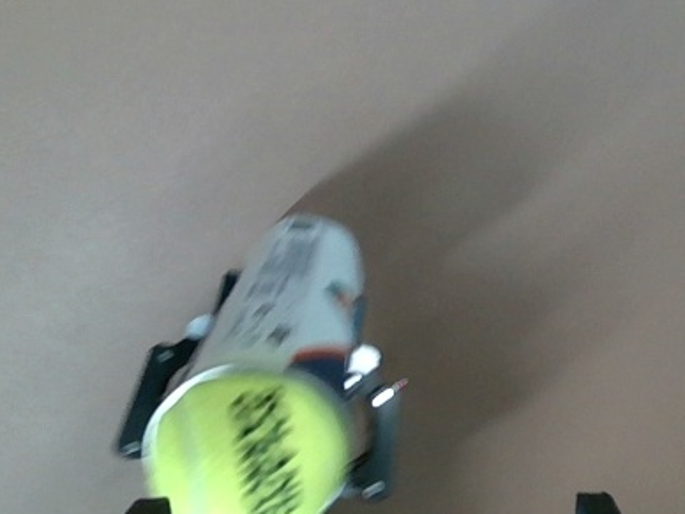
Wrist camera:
The 3D distance between the point at <334, 140> and the point at <69, 393> comes to 262 mm.
The distance between the lens and the point at <75, 179> is 442 mm.
The depth at the point at <69, 393> is 502 mm.
The distance between the camera and the point at <260, 154> comes out to 427 mm.
Measured from the camera, the point at <334, 140> is 420 mm away.
The camera is separated from the point at <431, 108> by 407 mm.
Ranking the point at <394, 32> and the point at <188, 283> by depth, the farther comes out as the point at <188, 283>.
